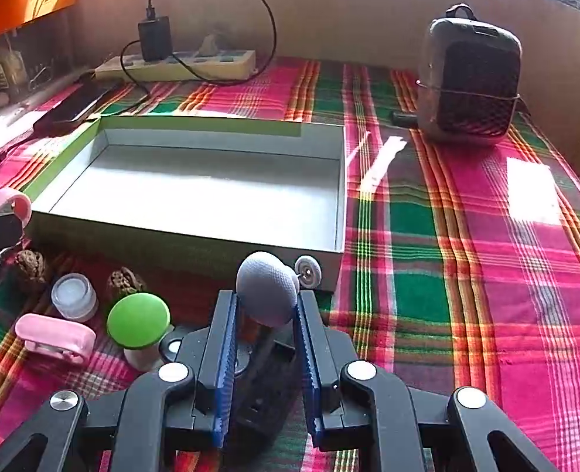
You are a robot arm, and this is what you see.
I need to know: is pixel (307, 90) nearer the camera than pixel (439, 339) is? True or false?
false

I need to know: is pixel (61, 306) nearer the camera than pixel (211, 159) is? True or false?
true

I need to know: is pixel (446, 50) nearer the camera than pixel (327, 257) is? True or false?
false

What's the distance from my viewpoint to pixel (115, 117)?
31.0cm

need distance pixel (446, 50) to pixel (327, 257)
24.4cm

